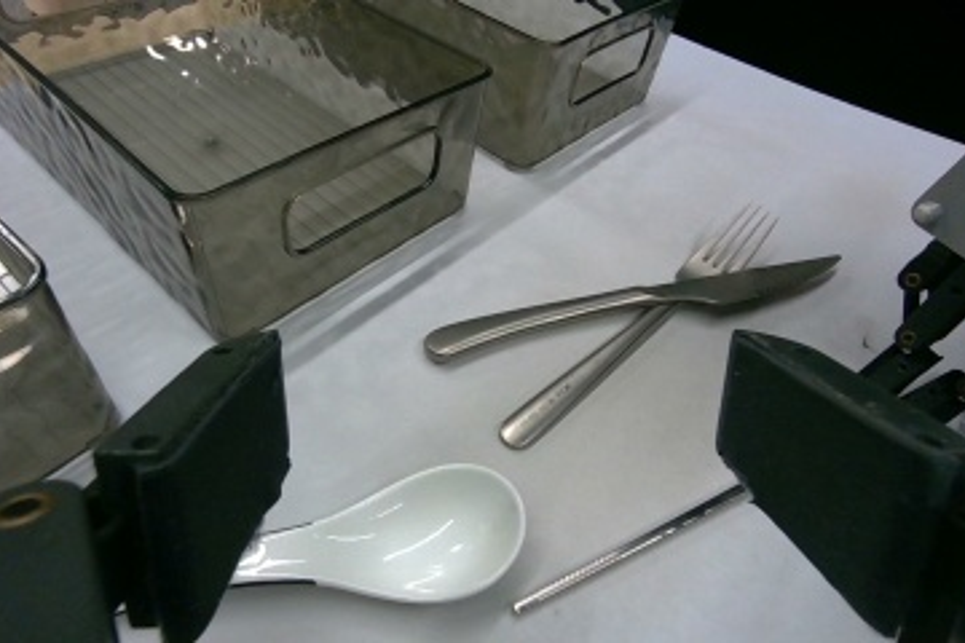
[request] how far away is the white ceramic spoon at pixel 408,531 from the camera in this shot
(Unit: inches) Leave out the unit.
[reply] 7.6
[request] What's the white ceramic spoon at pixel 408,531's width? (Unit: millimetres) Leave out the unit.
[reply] 33
